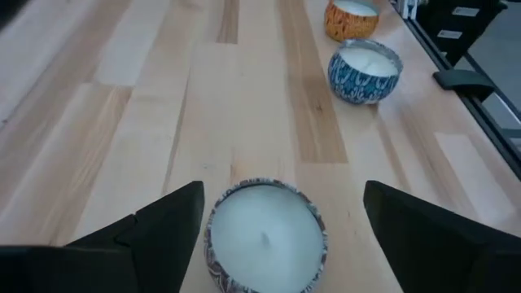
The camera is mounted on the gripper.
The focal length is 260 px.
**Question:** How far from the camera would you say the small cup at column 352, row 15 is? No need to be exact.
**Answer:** About 276 mm from the camera.

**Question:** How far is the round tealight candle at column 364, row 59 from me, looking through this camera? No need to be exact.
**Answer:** The depth is 226 mm.

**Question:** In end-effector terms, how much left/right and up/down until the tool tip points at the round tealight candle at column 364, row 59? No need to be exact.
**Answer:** Move 77 mm right and 50 mm up to align with the round tealight candle at column 364, row 59.

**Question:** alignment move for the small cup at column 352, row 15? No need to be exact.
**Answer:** 84 mm right and 93 mm up.

